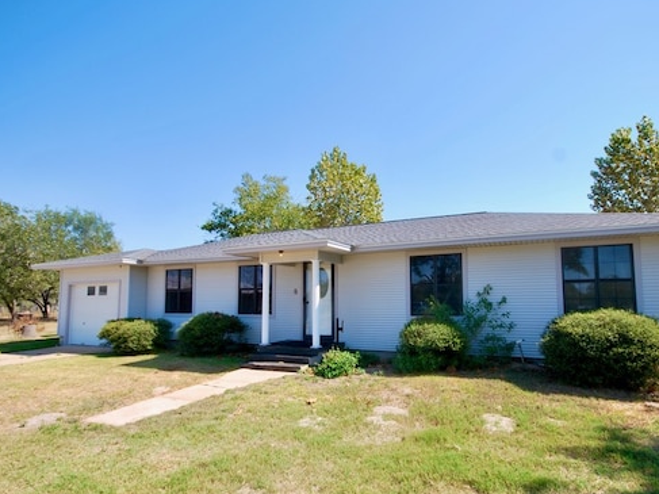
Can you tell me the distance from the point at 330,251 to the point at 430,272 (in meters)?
2.55

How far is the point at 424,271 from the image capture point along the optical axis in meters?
9.35

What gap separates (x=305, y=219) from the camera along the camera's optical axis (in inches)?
1180

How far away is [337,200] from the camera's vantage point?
27.7 metres

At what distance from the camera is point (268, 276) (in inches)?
398

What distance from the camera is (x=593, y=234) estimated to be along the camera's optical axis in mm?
7155

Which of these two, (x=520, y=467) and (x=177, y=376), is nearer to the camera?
(x=520, y=467)

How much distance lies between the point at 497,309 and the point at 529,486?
5.88m

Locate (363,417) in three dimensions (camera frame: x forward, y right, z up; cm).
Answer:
(501, 47, -229)

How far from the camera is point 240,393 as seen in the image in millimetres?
6656

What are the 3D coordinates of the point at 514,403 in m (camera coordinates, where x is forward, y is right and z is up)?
(5.27, 2.71, -2.29)

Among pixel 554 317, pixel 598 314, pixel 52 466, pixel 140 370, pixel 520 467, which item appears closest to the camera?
pixel 520 467

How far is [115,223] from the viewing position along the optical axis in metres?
45.2

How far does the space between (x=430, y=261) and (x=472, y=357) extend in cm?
251

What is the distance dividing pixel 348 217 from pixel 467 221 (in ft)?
55.7

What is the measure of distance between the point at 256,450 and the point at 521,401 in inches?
152

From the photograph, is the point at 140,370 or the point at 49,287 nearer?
the point at 140,370

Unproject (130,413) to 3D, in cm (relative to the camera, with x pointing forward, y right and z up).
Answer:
(577, -289, -246)

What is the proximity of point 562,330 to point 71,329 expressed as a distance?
53.4 feet

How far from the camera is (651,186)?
1968 cm

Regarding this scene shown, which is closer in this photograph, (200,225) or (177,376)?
(177,376)

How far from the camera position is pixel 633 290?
23.5 feet

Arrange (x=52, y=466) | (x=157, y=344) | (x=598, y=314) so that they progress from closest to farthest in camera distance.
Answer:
(x=52, y=466) → (x=598, y=314) → (x=157, y=344)
